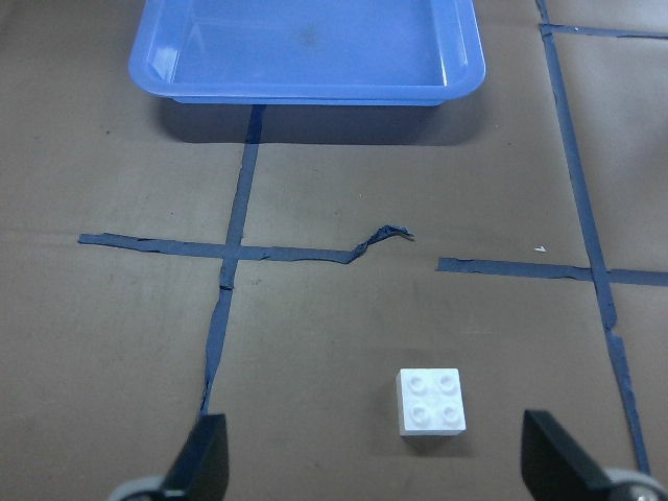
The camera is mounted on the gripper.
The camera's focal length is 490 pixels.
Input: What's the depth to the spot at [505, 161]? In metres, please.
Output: 0.352
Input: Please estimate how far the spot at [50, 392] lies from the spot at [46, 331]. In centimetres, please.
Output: 3.8
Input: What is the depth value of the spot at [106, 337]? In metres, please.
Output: 0.286
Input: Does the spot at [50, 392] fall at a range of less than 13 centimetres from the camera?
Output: No.
